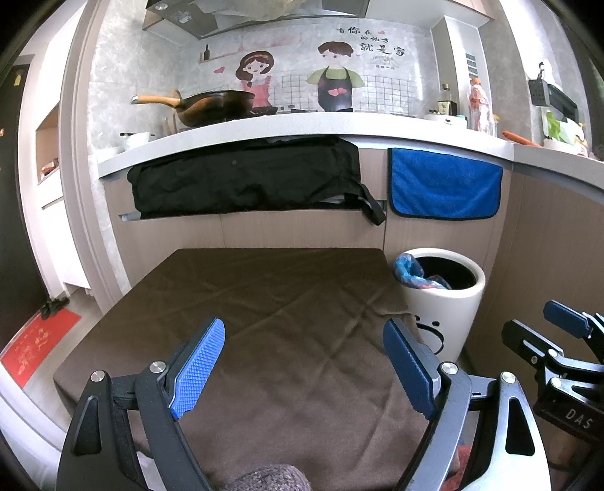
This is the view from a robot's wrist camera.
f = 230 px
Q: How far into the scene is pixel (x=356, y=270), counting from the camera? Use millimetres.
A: 490 mm.
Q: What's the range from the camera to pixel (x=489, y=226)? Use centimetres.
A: 51.9 cm.
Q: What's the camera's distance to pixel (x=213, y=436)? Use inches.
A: 6.9 in.
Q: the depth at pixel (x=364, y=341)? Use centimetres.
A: 30.4 cm.
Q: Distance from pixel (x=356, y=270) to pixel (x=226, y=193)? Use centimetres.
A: 36.5 cm.
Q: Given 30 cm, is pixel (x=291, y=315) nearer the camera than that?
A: No.
